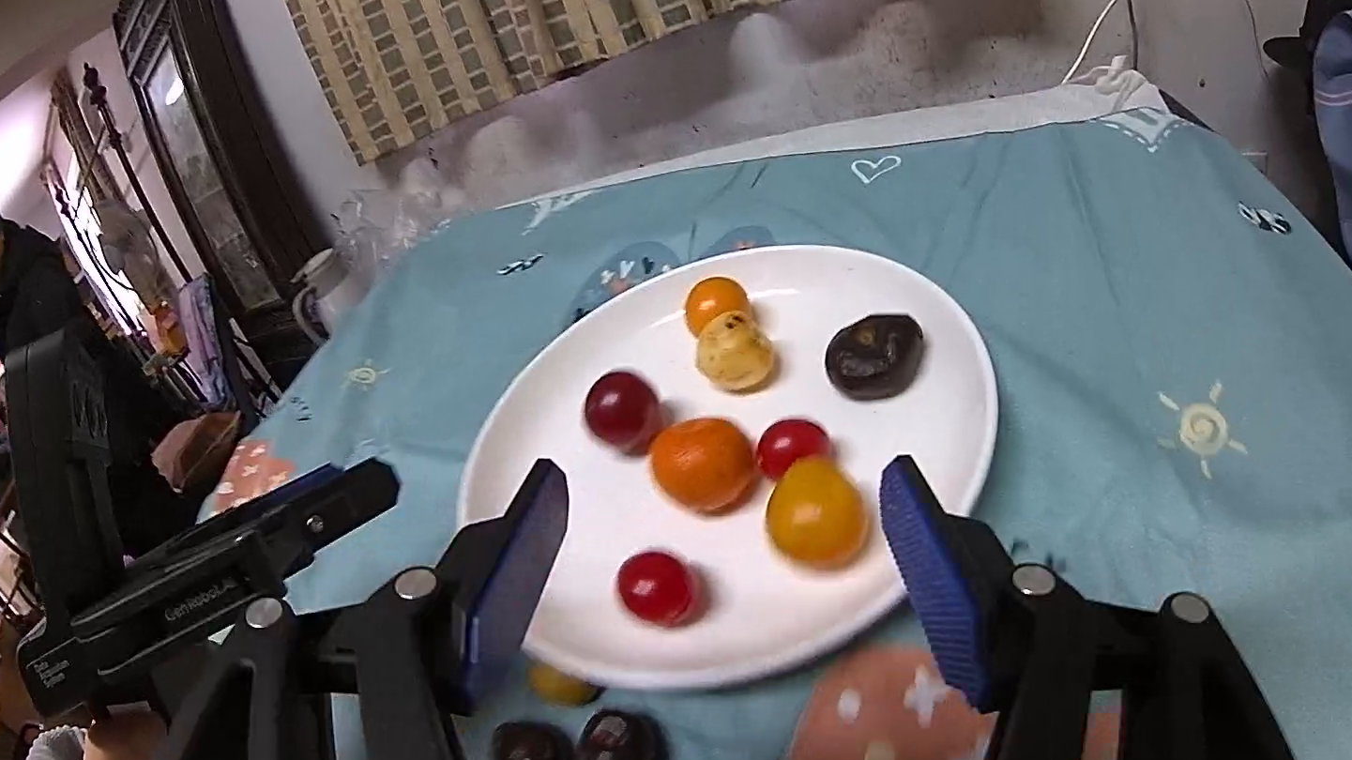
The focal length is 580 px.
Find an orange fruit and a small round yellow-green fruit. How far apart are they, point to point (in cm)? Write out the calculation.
Orange fruit: pixel (701, 463), depth ≈ 22.7 cm
Small round yellow-green fruit: pixel (555, 687), depth ≈ 18.2 cm
Difference in the image plane ≈ 10.0 cm
Depth difference = 22.7 - 18.2 = 4.5 cm
Total distance = sqrt(difference in the image plane^2 + depth difference^2) = sqrt(10.0^2 + 4.5^2) = 11.0 cm
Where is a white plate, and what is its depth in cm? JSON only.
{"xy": [774, 615], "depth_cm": 19.3}
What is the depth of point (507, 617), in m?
0.077
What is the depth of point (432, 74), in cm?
103.1
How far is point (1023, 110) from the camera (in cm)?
44.2
